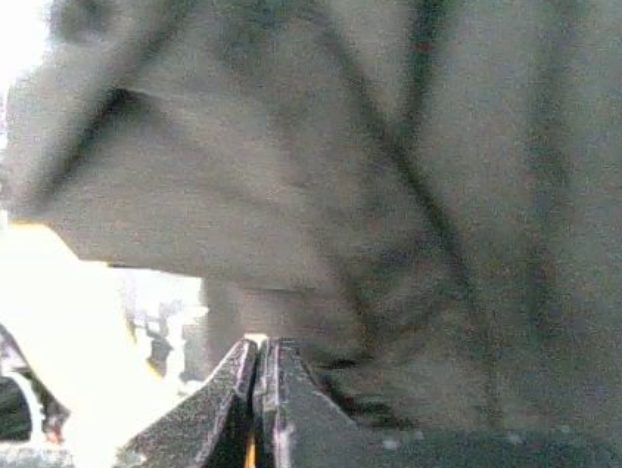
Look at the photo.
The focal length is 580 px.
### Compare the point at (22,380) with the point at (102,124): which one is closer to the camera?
The point at (102,124)

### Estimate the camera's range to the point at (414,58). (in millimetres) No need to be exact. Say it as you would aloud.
One hundred fifty-nine millimetres

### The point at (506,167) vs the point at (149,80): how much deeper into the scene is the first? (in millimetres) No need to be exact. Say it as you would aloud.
Thirty millimetres

